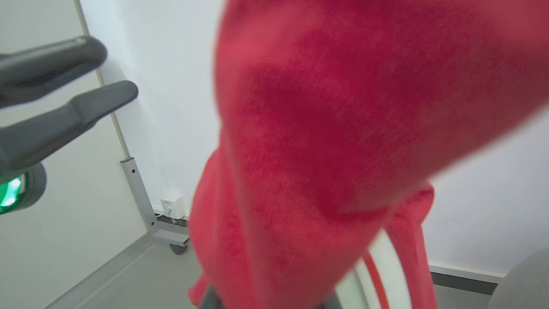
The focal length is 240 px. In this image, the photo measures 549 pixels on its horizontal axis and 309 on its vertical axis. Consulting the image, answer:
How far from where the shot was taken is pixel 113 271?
31.78 inches

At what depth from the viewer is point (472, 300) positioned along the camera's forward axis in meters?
0.56

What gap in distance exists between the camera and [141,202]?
0.88 m

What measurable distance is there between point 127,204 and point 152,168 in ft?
0.72

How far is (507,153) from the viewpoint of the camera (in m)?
0.47

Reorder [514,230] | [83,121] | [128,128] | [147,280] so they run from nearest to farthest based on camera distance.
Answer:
[83,121] → [514,230] → [147,280] → [128,128]

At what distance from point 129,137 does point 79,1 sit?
1.642ft

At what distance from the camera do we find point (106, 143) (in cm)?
78.6

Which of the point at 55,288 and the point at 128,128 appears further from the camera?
the point at 128,128

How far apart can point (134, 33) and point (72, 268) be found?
2.504 feet

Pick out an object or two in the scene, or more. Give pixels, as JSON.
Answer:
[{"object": "seat", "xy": [543, 290]}, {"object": "clothing", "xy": [331, 122]}]

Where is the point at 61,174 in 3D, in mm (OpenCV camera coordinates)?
(-613, 56, 669)

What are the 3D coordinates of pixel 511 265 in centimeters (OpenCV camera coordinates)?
(57.0, 26.4, 53.0)

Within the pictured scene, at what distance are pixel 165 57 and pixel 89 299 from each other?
0.83 m

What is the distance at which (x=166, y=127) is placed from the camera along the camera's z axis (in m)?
0.90

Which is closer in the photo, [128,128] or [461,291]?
[461,291]

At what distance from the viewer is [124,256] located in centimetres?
83.8

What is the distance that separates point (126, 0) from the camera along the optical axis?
77.3 cm
